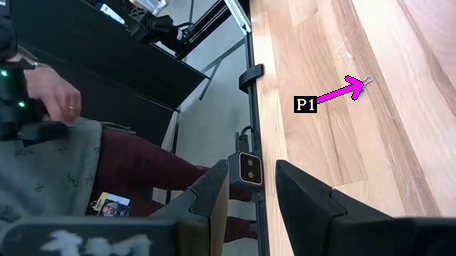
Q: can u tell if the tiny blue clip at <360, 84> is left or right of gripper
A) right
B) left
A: A
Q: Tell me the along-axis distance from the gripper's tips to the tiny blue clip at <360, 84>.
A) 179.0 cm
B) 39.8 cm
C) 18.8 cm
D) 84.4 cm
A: C
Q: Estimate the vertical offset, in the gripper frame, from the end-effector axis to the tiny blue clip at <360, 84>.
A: 0.8 cm up
